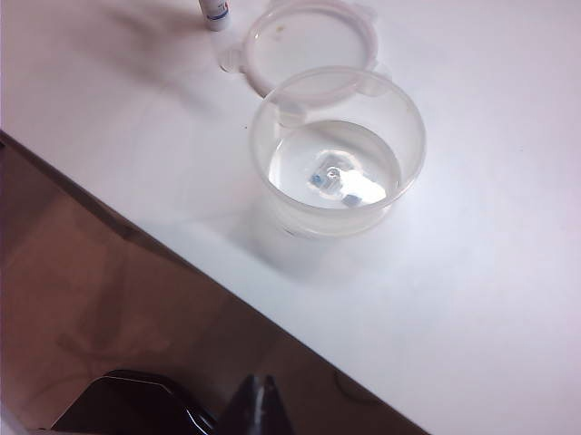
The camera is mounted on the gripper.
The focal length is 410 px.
Camera-to-lid at (308,41) range (inches)? Just the number.
Answer: 20.0
Quick check: how far is the spot at (427,297) from the lid at (308,41) (inches)? Just the number.
Answer: 13.2
The spot at (131,282) — depth (inches)? Just the number.
Answer: 46.5
quick check: the spot at (427,297) or the spot at (25,55) closer to cam?
Answer: spot at (427,297)
What is the depth value of the spot at (159,127) (inches)? Just the number.
Answer: 18.5
So which is further, the spot at (95,54) or the spot at (378,227)?
Answer: spot at (95,54)
